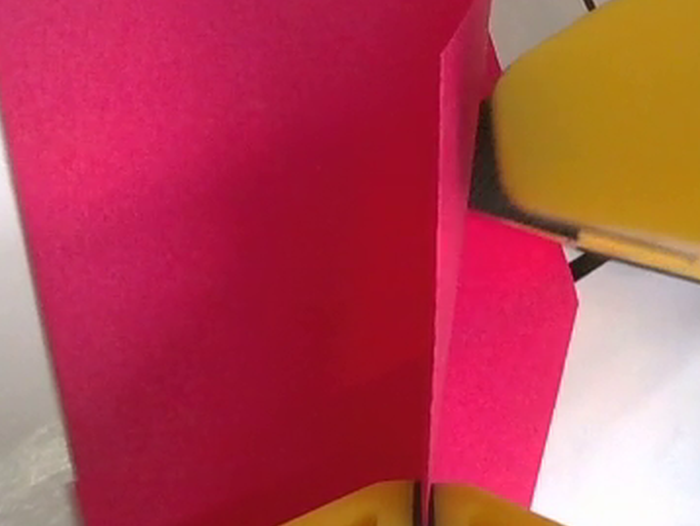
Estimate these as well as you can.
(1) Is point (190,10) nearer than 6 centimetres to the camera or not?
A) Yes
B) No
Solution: B
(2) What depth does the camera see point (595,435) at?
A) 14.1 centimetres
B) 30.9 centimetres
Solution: A
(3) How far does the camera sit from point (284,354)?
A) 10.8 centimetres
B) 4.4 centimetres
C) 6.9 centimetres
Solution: A
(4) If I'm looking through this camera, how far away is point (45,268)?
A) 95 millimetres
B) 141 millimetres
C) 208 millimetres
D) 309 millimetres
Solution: A
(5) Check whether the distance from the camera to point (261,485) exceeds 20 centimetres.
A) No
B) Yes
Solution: A
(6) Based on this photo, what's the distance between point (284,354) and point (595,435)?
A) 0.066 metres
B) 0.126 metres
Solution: A
